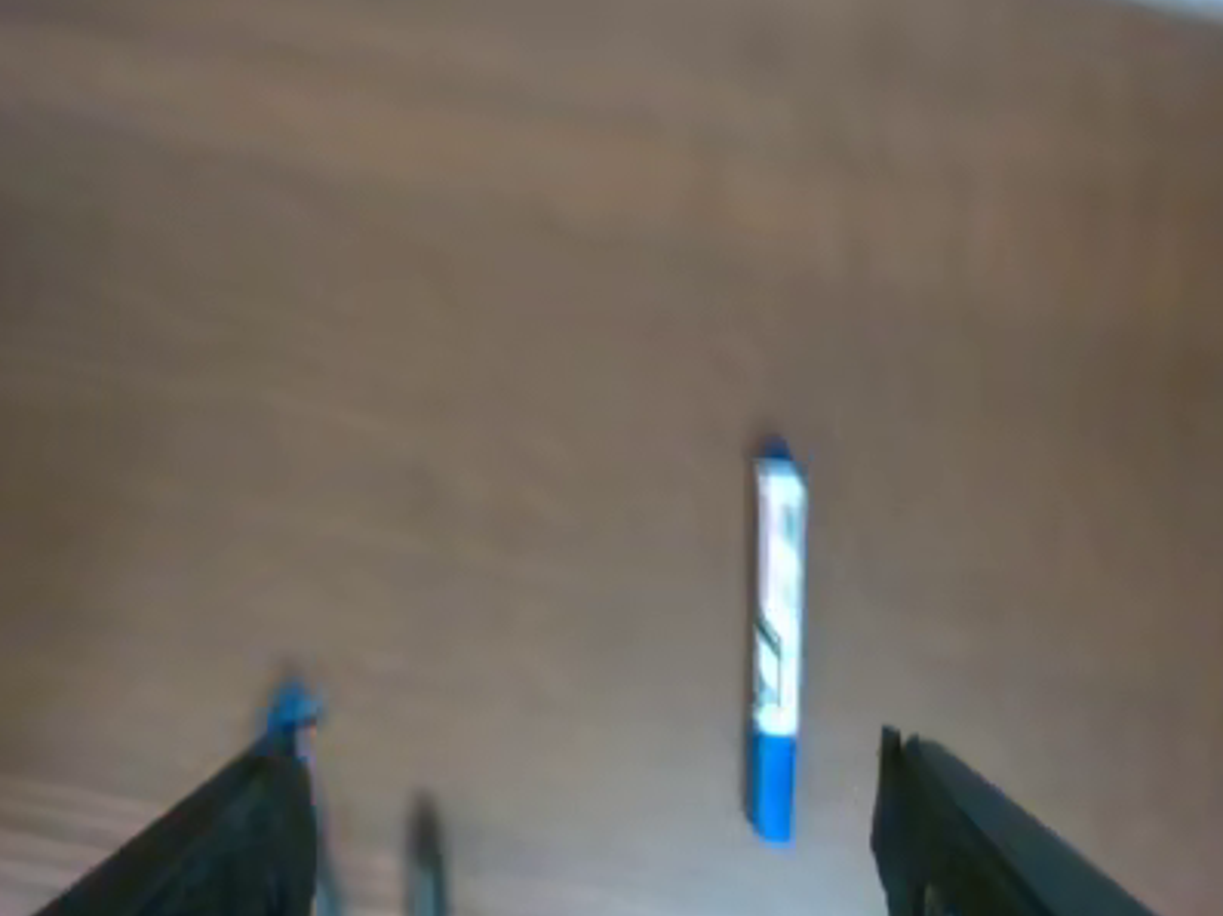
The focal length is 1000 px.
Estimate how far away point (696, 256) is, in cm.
37.6
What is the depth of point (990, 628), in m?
0.373
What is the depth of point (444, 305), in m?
0.365
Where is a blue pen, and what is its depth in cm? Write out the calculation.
Pixel: (778, 474)
Endpoints: (773, 840), (781, 444)
Size in the image = sqrt((781 - 773)^2 + (840 - 444)^2) = 396 px
Actual size: about 14.3 cm
Distance from the camera = focal length * actual size / size in the image = 1000 * 14.3 / 396 = 36.1 cm
